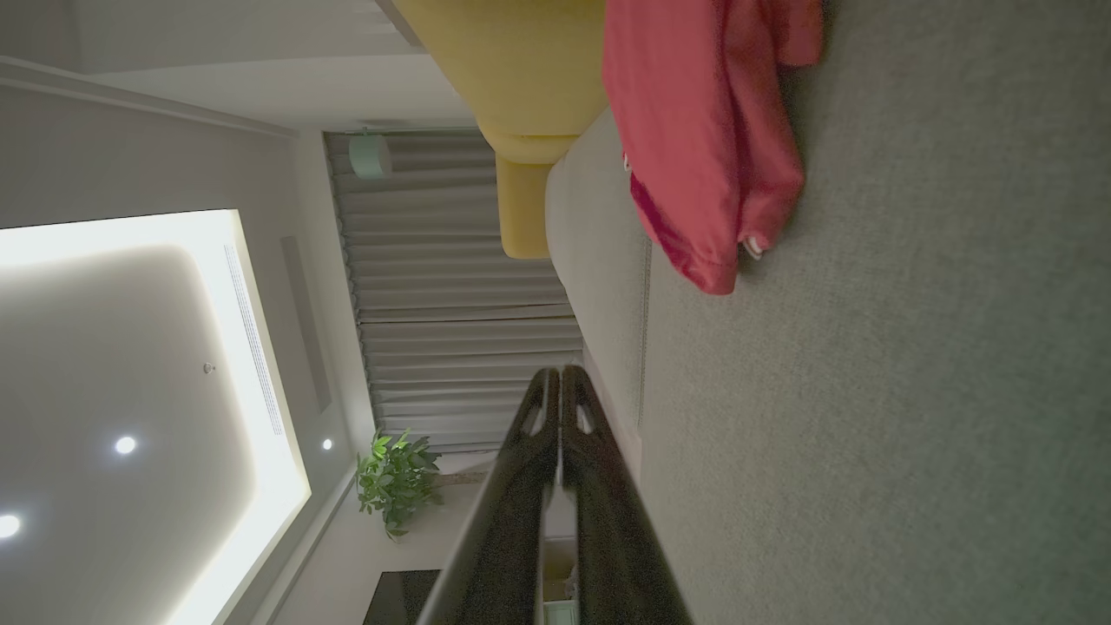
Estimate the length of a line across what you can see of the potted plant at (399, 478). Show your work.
Real size ~ 73.3 cm
Opposite edges: (360, 511), (431, 452)
Size in pixels = sqrt((431 - 360)**2 + (511 - 452)**2) = 92 px
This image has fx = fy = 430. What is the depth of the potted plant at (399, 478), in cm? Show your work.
Distance = focal length * real size / size in pixels = 430 * 73.3 / 92 = 342.6 cm
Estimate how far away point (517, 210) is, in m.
2.750
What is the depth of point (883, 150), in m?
0.129
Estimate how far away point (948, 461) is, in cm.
11.4
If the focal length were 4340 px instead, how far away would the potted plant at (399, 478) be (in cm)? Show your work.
Distance = focal length * real size / size in pixels = 4340 * 73.3 / 92 = 3457.8 cm
